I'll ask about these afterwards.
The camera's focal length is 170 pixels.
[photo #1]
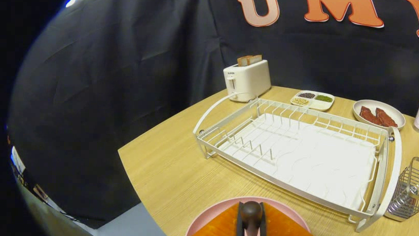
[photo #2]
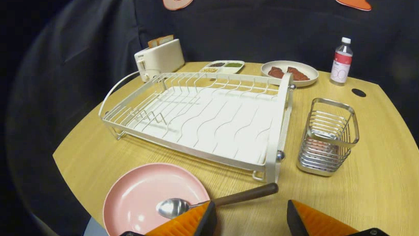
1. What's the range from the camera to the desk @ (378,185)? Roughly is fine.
I'd say 144mm.
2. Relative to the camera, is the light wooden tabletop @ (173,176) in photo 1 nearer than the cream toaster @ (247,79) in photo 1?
Yes
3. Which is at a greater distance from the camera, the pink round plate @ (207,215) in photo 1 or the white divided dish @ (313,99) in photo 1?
I think the white divided dish.
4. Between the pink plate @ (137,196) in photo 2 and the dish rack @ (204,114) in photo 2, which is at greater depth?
The dish rack, it's more distant.
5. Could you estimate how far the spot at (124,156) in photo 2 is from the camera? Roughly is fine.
The depth is 331mm.
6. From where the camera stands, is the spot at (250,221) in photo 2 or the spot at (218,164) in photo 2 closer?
It looks like the spot at (250,221) in photo 2 is nearer.
